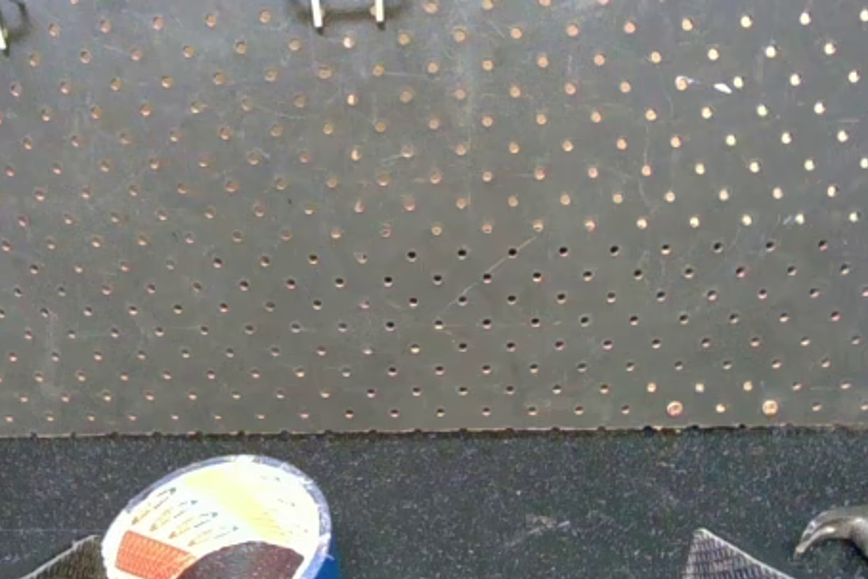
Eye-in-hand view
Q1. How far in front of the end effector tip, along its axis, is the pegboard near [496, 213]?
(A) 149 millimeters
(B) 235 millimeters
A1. B

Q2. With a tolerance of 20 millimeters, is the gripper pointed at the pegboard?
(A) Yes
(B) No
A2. B

